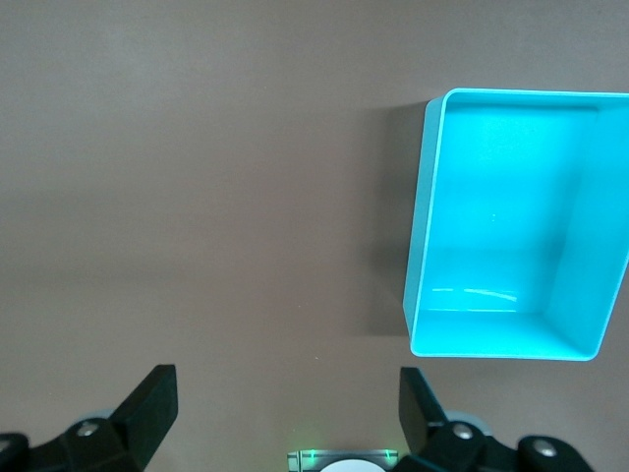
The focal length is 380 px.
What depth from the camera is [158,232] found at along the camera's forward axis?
0.538 m

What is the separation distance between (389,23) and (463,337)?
0.410m

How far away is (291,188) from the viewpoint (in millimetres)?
515

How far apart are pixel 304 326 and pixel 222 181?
0.251 meters

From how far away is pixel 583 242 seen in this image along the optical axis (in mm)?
503

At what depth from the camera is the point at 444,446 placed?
0.098 metres

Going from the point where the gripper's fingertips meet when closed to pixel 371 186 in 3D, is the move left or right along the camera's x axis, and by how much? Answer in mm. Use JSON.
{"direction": "right", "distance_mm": 84}

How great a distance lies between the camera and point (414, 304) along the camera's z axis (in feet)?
1.562

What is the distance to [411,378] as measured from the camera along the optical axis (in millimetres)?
135

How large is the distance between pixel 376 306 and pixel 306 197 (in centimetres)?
19.9

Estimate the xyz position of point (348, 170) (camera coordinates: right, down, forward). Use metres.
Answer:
(0.042, -0.089, 0.507)

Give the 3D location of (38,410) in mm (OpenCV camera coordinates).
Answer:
(-477, 297, 646)

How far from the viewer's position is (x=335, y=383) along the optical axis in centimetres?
62.3

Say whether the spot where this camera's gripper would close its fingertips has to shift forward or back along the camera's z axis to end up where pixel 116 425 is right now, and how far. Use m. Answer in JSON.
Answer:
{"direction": "back", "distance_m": 0.051}

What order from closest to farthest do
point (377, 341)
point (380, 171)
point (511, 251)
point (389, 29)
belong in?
point (389, 29)
point (380, 171)
point (511, 251)
point (377, 341)

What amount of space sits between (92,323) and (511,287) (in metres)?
0.641

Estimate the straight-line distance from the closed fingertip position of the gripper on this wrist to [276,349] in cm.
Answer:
45.7

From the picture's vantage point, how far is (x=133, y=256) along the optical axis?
55.0 centimetres

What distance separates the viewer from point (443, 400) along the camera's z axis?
0.633 metres

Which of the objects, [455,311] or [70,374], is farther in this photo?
[70,374]

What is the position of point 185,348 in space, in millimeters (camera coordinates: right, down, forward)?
(-209, 176, 602)

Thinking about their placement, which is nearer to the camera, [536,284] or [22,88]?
[22,88]

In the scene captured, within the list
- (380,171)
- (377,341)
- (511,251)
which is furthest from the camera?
(377,341)

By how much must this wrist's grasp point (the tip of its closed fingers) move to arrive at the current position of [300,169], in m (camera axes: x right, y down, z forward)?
(-0.011, -0.150, 0.343)

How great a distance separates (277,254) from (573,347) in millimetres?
418

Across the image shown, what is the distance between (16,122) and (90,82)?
11.7 cm
